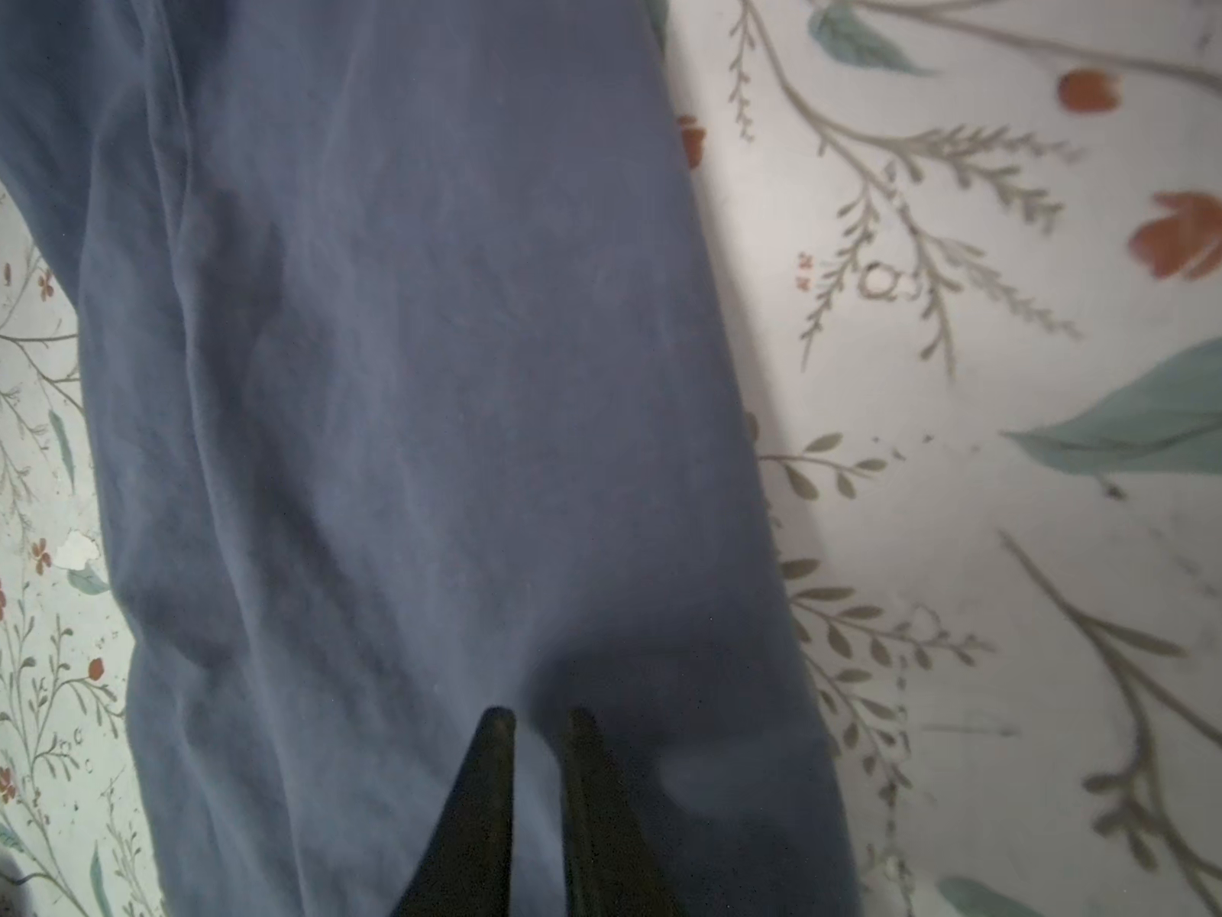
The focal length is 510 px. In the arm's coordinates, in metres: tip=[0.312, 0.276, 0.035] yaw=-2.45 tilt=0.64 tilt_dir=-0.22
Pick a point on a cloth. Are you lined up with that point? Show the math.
Cloth: pixel (362, 215)
Spot straight below the gripper: (568, 708)
Error right in the picture ~ -0.045 m
Error up in the picture ~ 0.101 m
Picture right, in the arm's axes = (cos(yaw), sin(yaw)) = (cos(-2.45), sin(-2.45)) = (-0.770, -0.638)
Picture up, in the arm's axes = (-sin(yaw), cos(yaw)) = (0.638, -0.770)
Move = error right * picture right + error up * picture up = -0.045 * (-0.770, -0.638) + 0.101 * (0.638, -0.770) = (0.099, -0.049) m
Goal = tip + move = (0.312, 0.276) + (0.099, -0.049) = (0.411, 0.227) m
Distance to move = sqrt(0.099**2 + (-0.049)**2) = 0.110 m
Lined up (within 0.02 m)? 0.110 >= 0.02, so no
